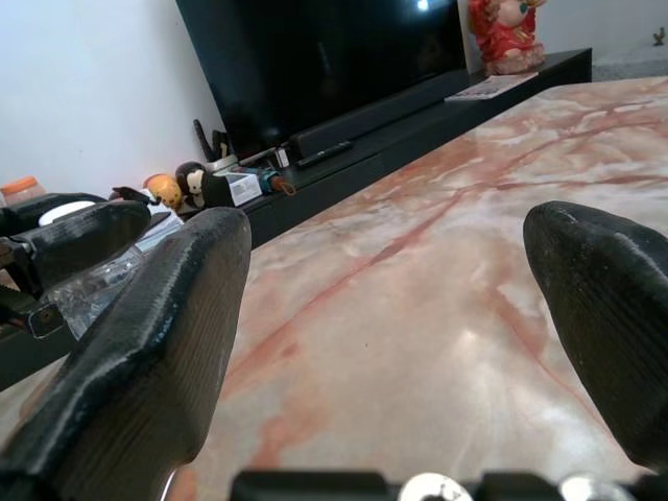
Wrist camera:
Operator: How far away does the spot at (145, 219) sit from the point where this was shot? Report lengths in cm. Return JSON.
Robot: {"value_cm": 23.6}
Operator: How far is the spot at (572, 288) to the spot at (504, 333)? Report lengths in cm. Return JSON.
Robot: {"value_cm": 17.4}
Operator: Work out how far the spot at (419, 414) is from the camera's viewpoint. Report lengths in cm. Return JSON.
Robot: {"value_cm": 21.1}
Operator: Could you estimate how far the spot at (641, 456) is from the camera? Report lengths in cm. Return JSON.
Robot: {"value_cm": 6.7}
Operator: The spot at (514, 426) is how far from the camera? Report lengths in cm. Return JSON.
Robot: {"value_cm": 19.0}
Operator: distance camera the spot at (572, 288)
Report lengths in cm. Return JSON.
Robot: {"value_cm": 8.1}
